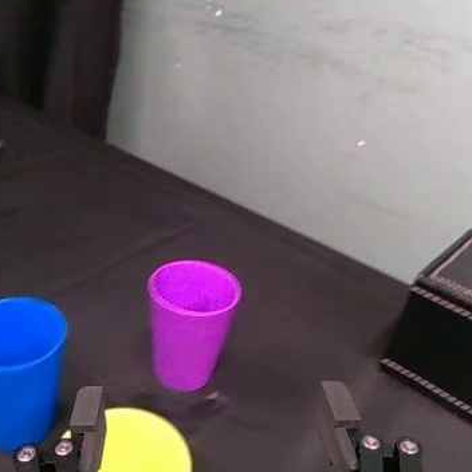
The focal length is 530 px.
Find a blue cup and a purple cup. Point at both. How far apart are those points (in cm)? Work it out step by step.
Blue cup: pixel (7, 345), depth: about 35.1 cm
Purple cup: pixel (195, 295), depth: about 41.2 cm
Gap in the image plane: about 12.9 cm
Depth gap = 41.2 - 35.1 = 6.1 cm
Straight-line distance = sqrt(gap in the image plane^2 + depth gap^2) = sqrt(12.9^2 + 6.1^2) = 14.3 cm
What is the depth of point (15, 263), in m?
0.514
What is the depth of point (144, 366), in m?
0.413
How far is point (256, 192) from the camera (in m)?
0.974
